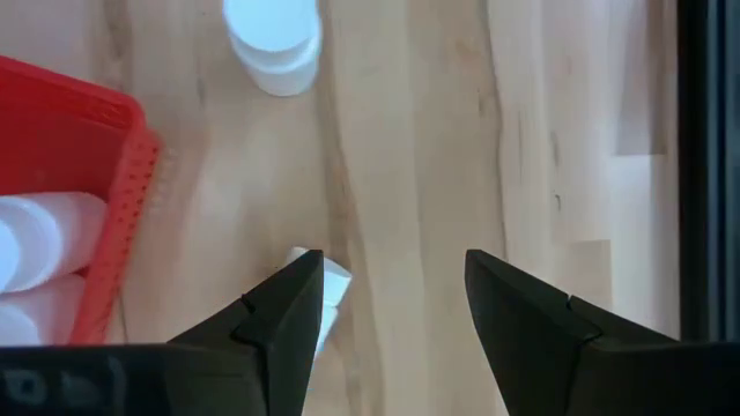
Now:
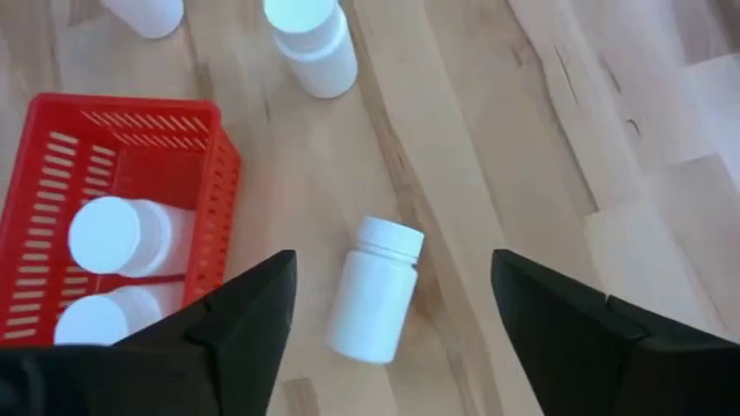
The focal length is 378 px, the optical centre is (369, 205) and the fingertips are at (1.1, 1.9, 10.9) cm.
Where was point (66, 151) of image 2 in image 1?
out of view
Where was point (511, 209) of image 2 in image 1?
[436, 258]
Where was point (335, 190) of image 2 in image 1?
[266, 203]
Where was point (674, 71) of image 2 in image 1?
[604, 158]
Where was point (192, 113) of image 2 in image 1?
[110, 104]
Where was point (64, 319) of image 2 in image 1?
out of view
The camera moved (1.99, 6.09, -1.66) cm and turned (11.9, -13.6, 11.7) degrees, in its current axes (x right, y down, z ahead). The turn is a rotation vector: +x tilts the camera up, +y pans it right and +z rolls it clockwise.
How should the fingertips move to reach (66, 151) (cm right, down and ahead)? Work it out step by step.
Match in image 1: out of view, so can't triangulate
Depth ~ 22.2 cm
Right of the camera ~ -18.1 cm
Down from the camera ~ -3.2 cm
Offset = (right, down, depth) - fingertips = (-18.1, -3.2, 22.2) - (1.1, 1.9, 10.9) = (-19.2, -5.1, 11.3) cm
Between the fingers? no
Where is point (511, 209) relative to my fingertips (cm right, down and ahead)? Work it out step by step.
Match in image 1: (436, 258)
Lens distortion: small
With the camera's turn undone = (436, 258) rotated by (-11.9, 13.6, -11.7) degrees = (560, 322)
Disparity in y = 322 - 209 = 113 px
Pixels from centre = 322 - 205 = 117 px
Depth = (focal length * move down - pixels from centre * move ahead) / disparity = (378 * 6.09 - 117 * (-1.66)) / 113 = (2302.02 - (-194.22)) / 113 = 2496.24 / 113 = 22.1 cm
Right of the camera = (x - centre x) * depth / focal length = (511 - 369) * 22.1 / 378 = 8.3 cm
Down from the camera = (y - centre y) * depth / focal length = (209 - 205) * 22.1 / 378 = 0.2 cm
Offset = (right, down, depth) - fingertips = (8.3, 0.2, 22.1) - (1.1, 1.9, 10.9) = (7.2, -1.7, 11.2) cm
Between the fingers? no
